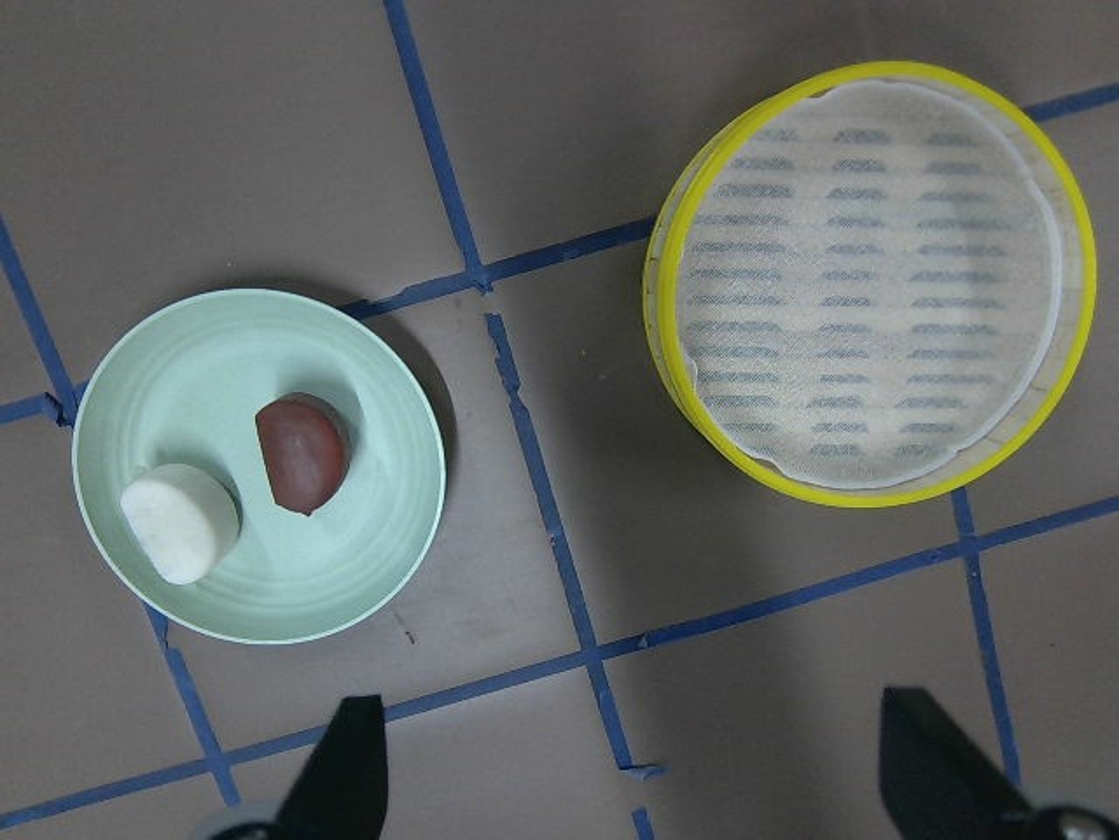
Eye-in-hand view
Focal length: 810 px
Prompt: Estimate depth: the pale green plate. No need to be exact.
Response: It's about 453 millimetres away.

Prompt: Grasp planning: width of the pale green plate? No need to be exact.
Response: 199 millimetres

